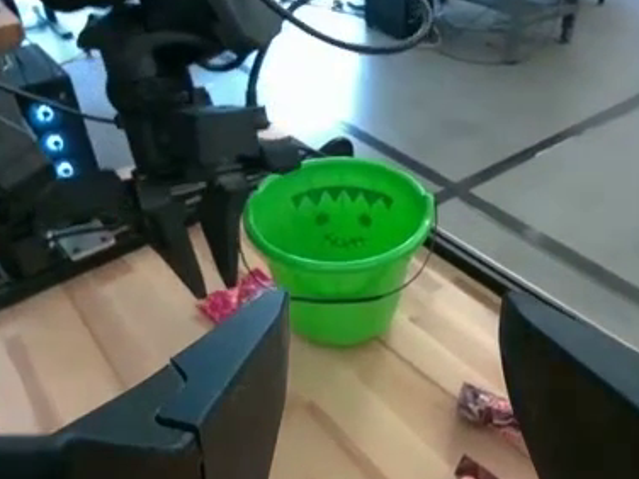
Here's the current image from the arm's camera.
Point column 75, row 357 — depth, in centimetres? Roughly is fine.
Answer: It's about 54 centimetres away.
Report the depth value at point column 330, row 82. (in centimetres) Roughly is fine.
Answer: Roughly 316 centimetres from the viewpoint.
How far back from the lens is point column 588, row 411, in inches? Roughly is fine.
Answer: The depth is 3 inches.
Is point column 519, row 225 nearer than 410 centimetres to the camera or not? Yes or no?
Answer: yes
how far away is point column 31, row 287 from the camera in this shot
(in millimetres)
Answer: Point column 31, row 287 sits about 612 millimetres away.
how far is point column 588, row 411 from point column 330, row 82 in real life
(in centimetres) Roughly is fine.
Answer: Around 322 centimetres, point to point.
